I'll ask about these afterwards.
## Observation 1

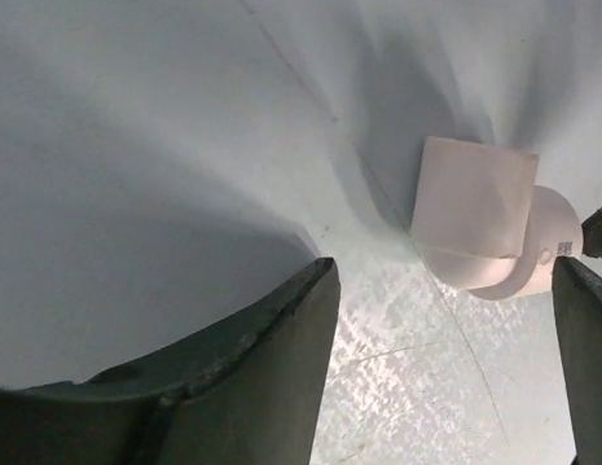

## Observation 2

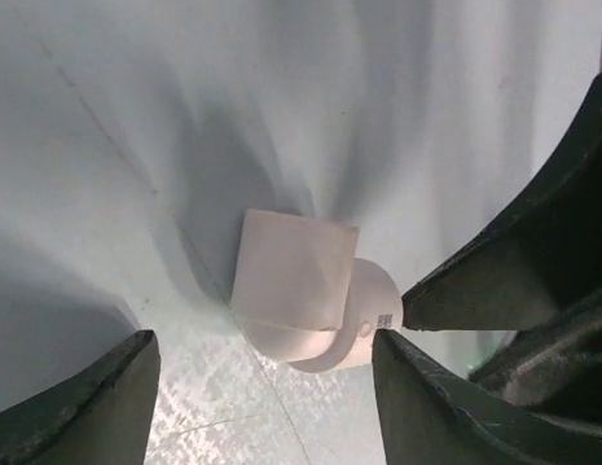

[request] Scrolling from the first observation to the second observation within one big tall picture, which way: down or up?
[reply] up
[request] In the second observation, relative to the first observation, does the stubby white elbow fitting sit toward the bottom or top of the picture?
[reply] bottom
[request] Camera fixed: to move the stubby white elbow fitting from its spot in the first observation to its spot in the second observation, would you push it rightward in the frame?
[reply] no
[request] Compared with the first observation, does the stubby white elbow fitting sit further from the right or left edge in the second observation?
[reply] right
